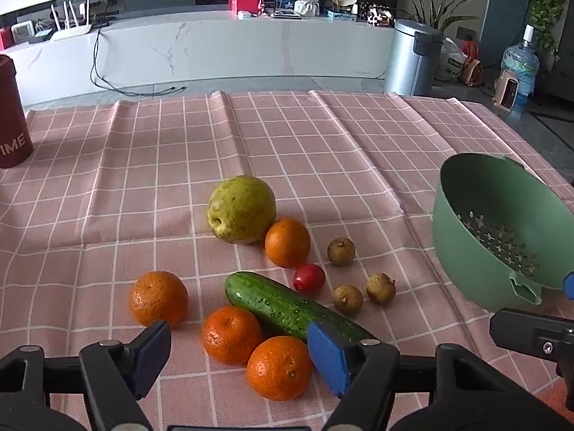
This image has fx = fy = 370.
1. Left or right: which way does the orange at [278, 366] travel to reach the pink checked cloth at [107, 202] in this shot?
left
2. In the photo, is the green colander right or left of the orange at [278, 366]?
right
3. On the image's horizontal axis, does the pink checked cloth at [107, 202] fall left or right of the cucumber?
left
